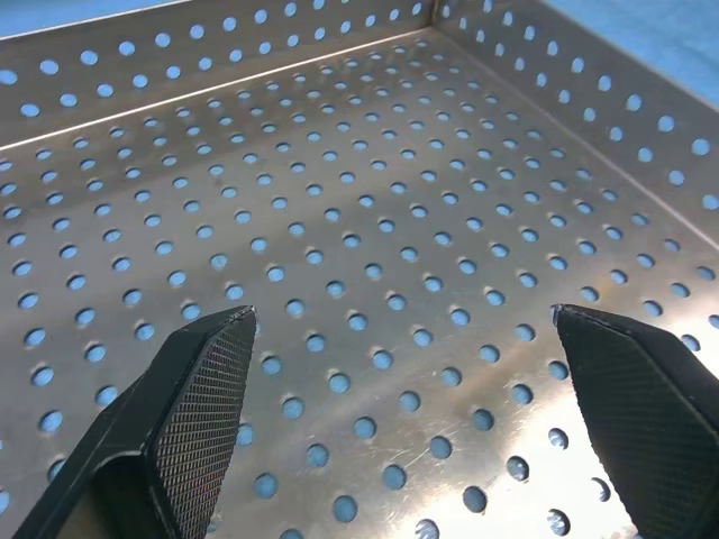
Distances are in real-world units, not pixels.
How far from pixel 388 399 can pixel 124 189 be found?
0.145 m

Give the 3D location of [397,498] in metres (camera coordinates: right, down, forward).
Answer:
(0.013, 0.067, 0.131)

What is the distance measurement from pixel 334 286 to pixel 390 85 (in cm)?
13.6

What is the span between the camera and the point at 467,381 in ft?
0.501

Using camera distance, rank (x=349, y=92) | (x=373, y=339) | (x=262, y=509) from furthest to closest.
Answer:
1. (x=349, y=92)
2. (x=373, y=339)
3. (x=262, y=509)

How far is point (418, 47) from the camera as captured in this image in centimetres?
27.5

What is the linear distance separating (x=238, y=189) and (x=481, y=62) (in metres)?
0.170

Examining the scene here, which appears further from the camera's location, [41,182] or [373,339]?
[41,182]

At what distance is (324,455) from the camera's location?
0.137m

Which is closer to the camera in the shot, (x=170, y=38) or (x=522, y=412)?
(x=522, y=412)

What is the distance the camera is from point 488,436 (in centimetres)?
14.2

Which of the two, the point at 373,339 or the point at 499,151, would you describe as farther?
the point at 499,151

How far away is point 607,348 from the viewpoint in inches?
3.21

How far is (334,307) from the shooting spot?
0.167 m

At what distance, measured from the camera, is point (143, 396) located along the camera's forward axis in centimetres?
6.3

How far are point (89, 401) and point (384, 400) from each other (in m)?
0.095

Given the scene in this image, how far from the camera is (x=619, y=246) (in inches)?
7.50

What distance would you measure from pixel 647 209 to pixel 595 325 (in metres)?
0.150

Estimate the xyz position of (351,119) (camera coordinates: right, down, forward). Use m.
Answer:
(-0.001, -0.078, 0.233)

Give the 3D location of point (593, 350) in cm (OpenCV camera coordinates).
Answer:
(4.7, 1.6, 8.6)

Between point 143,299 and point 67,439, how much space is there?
2.03 inches

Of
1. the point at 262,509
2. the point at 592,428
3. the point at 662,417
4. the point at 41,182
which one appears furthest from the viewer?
the point at 41,182

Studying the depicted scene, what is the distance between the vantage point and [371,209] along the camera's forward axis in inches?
7.77
